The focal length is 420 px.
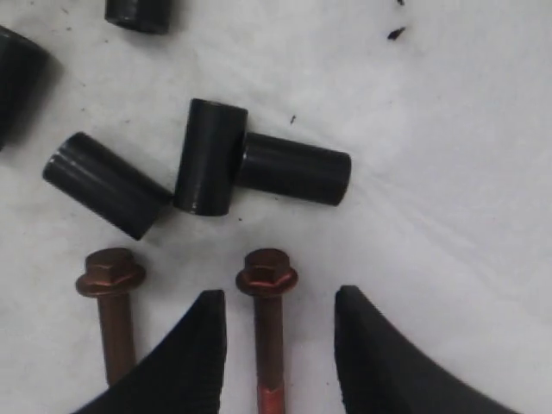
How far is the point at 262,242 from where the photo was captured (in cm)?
14.4

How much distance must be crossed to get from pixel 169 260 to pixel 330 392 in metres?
0.080

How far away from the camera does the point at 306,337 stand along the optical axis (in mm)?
155

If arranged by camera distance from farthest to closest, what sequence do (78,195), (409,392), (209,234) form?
(209,234) → (78,195) → (409,392)

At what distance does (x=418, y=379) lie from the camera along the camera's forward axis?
7.4 cm

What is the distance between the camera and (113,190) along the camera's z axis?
0.388 ft

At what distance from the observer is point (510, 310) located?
0.163 m

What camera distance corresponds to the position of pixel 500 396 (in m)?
0.173

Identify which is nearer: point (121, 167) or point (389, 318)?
point (121, 167)

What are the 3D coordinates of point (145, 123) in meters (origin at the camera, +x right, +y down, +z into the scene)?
(-0.041, -0.020, 0.131)

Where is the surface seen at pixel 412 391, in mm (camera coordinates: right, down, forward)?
(22, 33, 70)

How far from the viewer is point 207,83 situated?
13.1cm

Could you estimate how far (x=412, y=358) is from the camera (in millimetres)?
81

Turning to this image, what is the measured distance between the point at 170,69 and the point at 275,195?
0.168 ft

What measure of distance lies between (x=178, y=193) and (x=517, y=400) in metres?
0.161

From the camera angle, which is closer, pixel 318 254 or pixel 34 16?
pixel 34 16

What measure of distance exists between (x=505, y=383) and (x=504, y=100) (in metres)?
0.113
